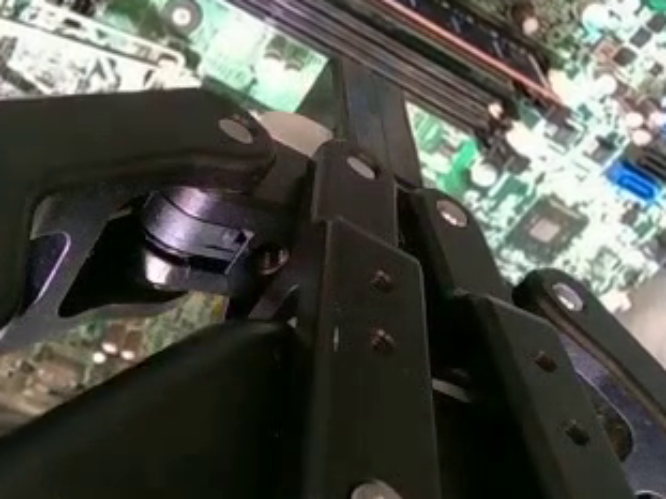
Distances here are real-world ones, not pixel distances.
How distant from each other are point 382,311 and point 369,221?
24mm

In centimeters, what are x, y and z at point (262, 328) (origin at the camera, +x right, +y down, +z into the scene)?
(-0.7, 0.8, 8.8)

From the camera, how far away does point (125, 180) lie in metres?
0.094

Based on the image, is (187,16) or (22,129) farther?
(187,16)

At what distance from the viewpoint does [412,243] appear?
122 millimetres

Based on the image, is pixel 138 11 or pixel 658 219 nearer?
pixel 138 11

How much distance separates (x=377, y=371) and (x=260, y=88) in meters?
0.202

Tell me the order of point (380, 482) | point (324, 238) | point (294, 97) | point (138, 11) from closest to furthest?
point (380, 482) < point (324, 238) < point (138, 11) < point (294, 97)

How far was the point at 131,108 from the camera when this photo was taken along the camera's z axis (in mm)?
104

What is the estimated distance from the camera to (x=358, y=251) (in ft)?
0.317

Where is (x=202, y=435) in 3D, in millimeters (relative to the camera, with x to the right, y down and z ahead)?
(-11, 15, 73)

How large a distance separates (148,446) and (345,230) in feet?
0.128

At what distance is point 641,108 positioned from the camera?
0.276m

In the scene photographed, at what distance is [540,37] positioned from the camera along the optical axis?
260 mm

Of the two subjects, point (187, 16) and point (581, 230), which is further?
point (581, 230)

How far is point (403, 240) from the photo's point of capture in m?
0.124

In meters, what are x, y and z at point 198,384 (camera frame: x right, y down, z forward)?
(-0.012, 0.012, 0.077)

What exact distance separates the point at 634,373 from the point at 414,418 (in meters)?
0.047

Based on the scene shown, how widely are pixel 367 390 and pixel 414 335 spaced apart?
13 millimetres

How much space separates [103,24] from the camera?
24.9 cm

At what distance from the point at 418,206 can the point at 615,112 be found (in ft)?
0.571

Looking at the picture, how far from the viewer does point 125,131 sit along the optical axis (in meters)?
0.099

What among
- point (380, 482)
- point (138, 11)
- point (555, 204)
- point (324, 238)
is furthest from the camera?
point (555, 204)
